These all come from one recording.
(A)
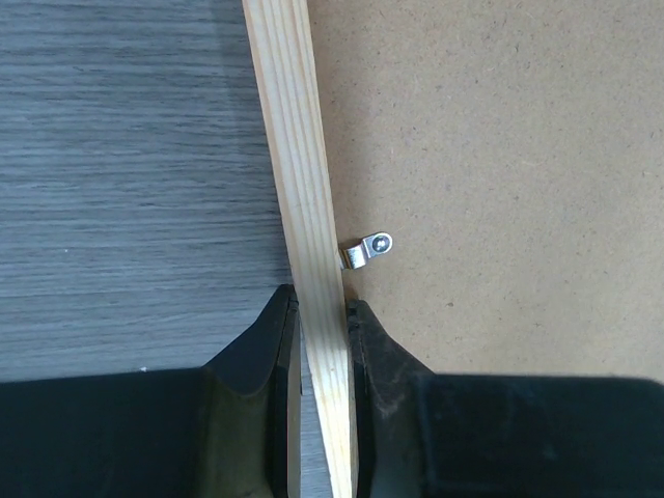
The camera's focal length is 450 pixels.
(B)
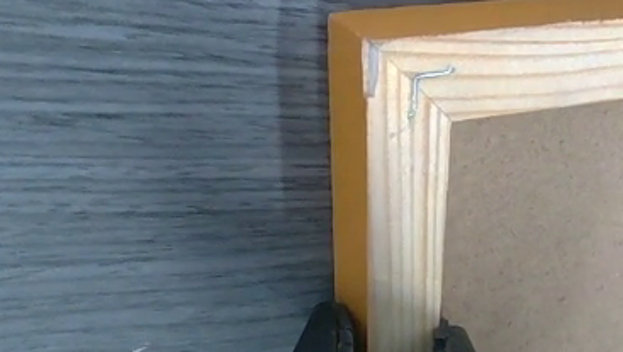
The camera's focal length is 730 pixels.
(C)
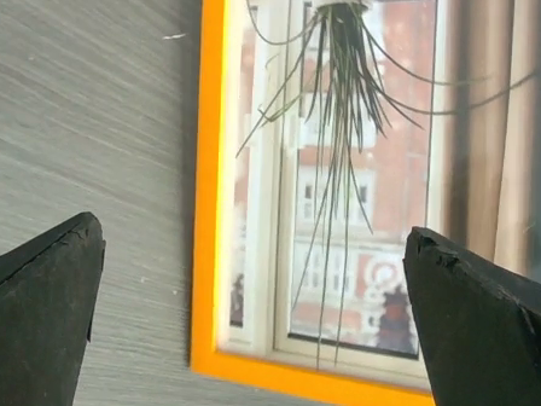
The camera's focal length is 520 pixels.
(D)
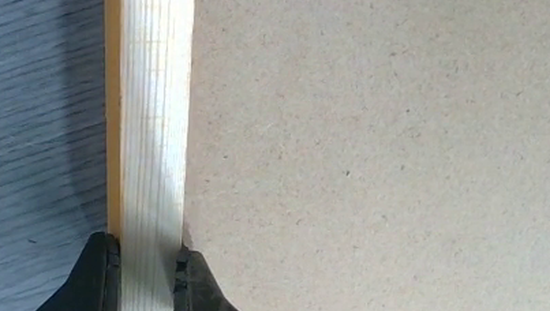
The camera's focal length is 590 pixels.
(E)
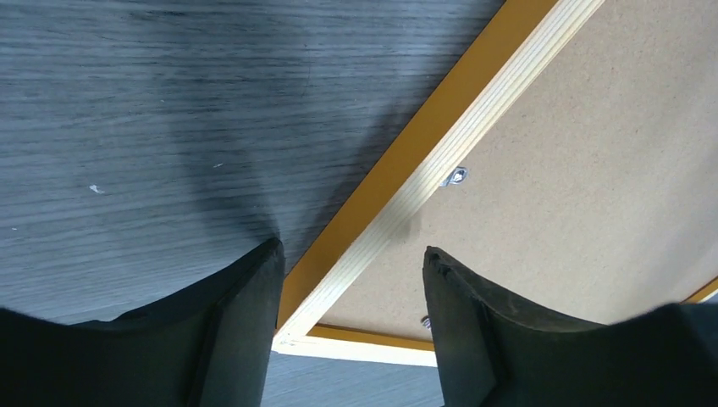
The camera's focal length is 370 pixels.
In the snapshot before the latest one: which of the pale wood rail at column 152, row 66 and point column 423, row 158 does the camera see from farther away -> Point column 423, row 158
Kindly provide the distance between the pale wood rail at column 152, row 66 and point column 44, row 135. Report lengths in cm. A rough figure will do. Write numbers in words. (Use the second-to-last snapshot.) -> Three centimetres
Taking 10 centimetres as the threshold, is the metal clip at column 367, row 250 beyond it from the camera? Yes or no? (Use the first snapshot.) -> Yes
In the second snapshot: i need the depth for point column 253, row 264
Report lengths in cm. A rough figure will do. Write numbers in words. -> Fourteen centimetres
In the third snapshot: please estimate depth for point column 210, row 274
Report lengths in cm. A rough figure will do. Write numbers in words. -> Forty-four centimetres
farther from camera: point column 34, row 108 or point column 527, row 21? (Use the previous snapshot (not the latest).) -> Point column 527, row 21
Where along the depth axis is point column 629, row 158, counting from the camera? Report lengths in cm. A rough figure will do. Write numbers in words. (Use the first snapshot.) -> Fifteen centimetres
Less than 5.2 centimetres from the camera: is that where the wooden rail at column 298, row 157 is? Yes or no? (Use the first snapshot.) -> No
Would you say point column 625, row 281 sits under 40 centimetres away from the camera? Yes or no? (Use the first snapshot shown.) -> Yes
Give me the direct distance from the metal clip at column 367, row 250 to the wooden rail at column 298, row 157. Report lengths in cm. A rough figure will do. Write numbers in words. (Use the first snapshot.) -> Four centimetres
